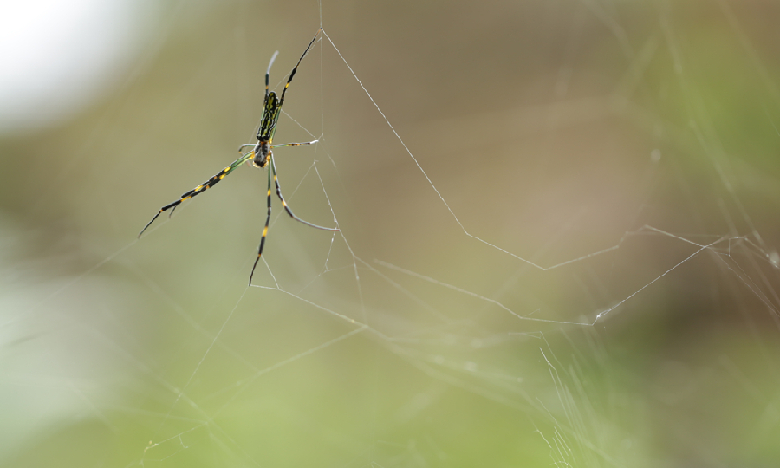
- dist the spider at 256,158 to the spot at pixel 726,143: 137 mm
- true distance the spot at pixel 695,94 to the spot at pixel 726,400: 92 mm
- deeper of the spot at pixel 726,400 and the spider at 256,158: the spot at pixel 726,400
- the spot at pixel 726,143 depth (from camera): 143 mm
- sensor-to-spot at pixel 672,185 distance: 154 mm
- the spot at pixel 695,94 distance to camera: 147 mm
